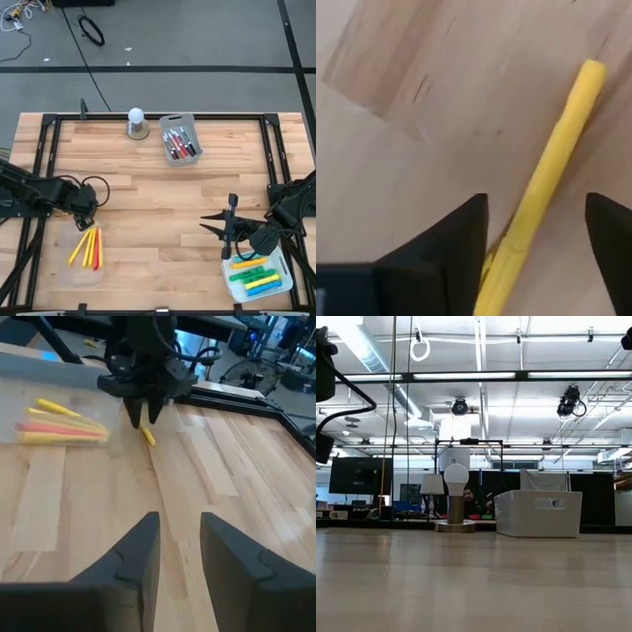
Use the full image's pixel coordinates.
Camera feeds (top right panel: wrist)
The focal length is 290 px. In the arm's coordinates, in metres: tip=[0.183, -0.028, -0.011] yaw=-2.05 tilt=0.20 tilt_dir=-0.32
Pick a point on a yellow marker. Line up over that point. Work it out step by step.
Yellow marker: pixel (557, 168)
Spot straight below the gripper: (539, 208)
Offset right in the picture ≈ 0.006 m
Offset up in the picture ≈ 0.016 m
Picture right, in the arm's axes = (cos(yaw), sin(yaw)) = (cos(-2.05), sin(-2.05)) = (-0.461, -0.887)
Picture up, in the arm's axes = (-sin(yaw), cos(yaw)) = (0.887, -0.461)
Move = offset right · picture right + offset up · picture up = 0.006 · (-0.461, -0.887) + 0.016 · (0.887, -0.461) = (0.011, -0.013) m
New position = tip + move = (0.183, -0.028) + (0.011, -0.013) = (0.194, -0.041) m
Length of the move = √(0.011² + (-0.013)²) = 0.017 m
Lined up before moving (within 0.02 m)? 0.017 < 0.02, so yes
